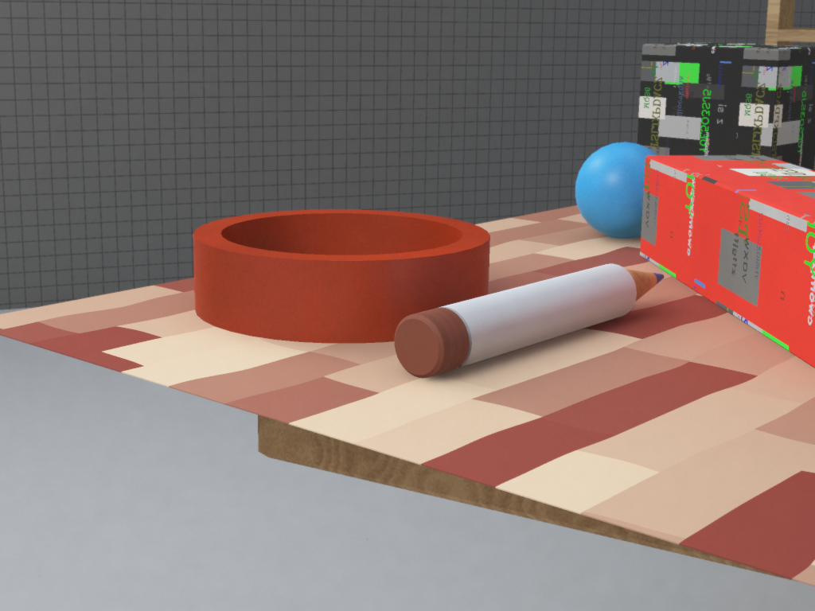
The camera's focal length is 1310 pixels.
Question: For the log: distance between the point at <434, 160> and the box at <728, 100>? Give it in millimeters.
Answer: around 2764 millimetres

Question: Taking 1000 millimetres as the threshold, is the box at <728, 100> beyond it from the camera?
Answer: no

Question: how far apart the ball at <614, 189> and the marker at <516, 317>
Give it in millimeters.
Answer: around 184 millimetres

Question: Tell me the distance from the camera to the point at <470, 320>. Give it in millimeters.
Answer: around 344 millimetres

